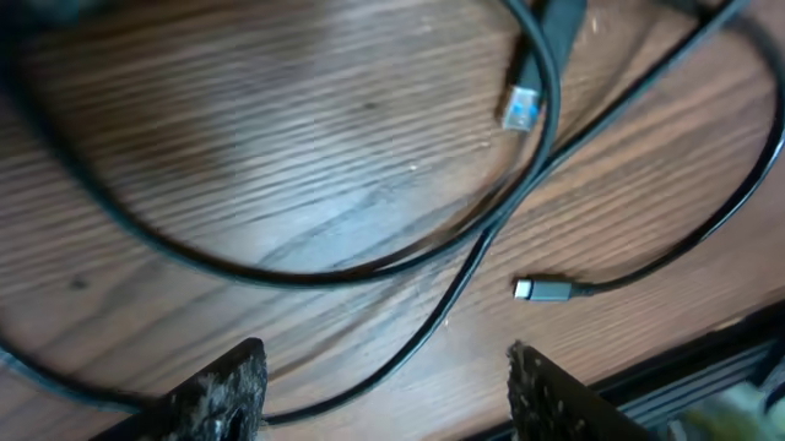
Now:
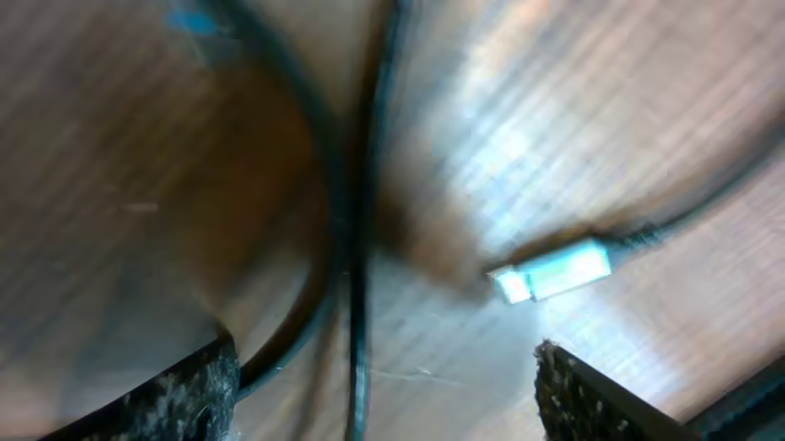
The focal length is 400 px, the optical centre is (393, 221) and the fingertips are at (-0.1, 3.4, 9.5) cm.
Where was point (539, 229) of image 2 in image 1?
[545, 263]
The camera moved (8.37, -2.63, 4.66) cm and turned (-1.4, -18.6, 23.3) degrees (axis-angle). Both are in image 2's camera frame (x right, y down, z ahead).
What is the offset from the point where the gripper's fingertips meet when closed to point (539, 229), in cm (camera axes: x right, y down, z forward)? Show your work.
Match in image 1: (545, 263)
Lens distortion: small
With the camera's turn undone = (545, 263) rotated by (1.4, 18.6, -23.3) degrees = (721, 154)
Shift in x = 721 - 539 = 182 px
Pixels from centre = 721 - 393 = 328 px
Depth = (focal length · move right - pixels from centre · move ahead) / shift = (400 · 8.37 - 328 · 4.66) / 182 = (3348 - 1528.48) / 182 = 1819.52 / 182 = 10.0 cm
Right of the camera = (x - centre x) · depth / focal length = (539 - 393) · 10.0 / 400 = 3.6 cm
Down from the camera = (y - centre y) · depth / focal length = (229 - 221) · 10.0 / 400 = 0.2 cm
From the fingertips = (right, down, depth) - fingertips = (3.6, 0.2, 10.0) - (-0.1, 3.4, 9.5) = (3.7, -3.2, 0.5) cm
Between the fingers? no
